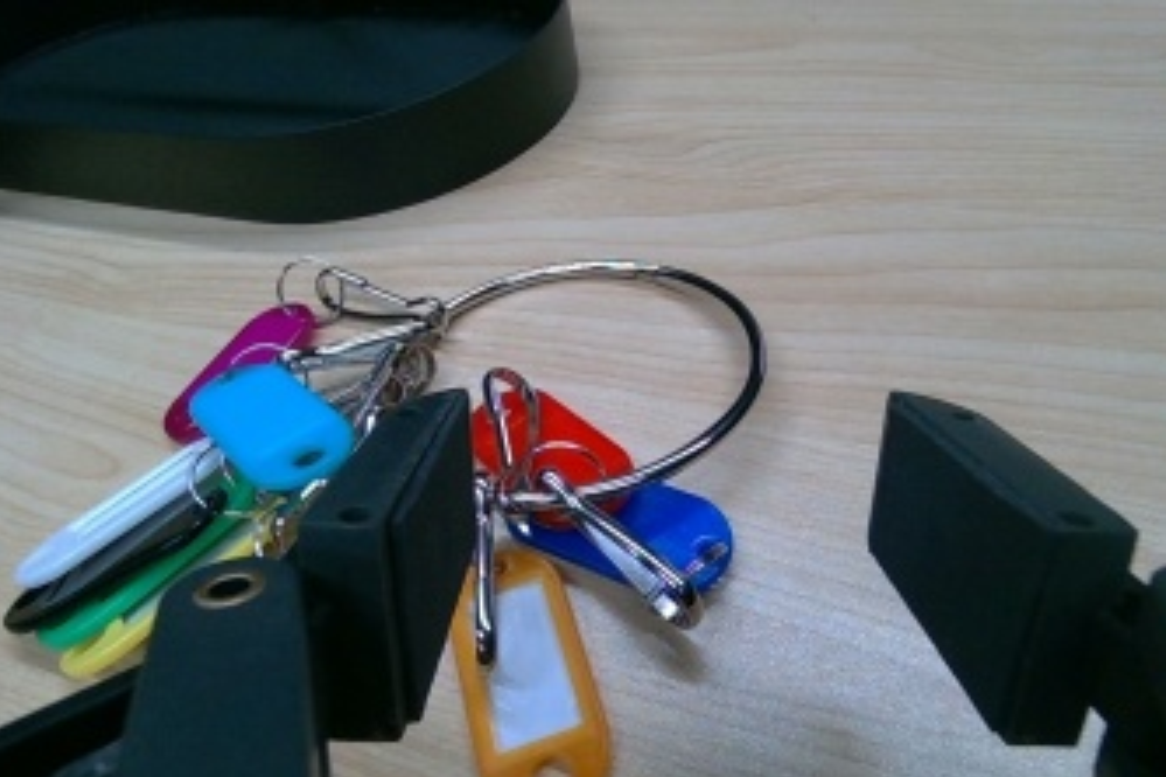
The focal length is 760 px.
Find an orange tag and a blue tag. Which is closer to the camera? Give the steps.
Orange tag: pixel (533, 705), depth ≈ 12.5 cm
Blue tag: pixel (281, 432), depth ≈ 15.1 cm
Depths: 12.5 < 15.1
Closer: orange tag
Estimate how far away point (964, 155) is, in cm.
21.7
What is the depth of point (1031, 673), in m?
0.072
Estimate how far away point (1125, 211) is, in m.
0.193
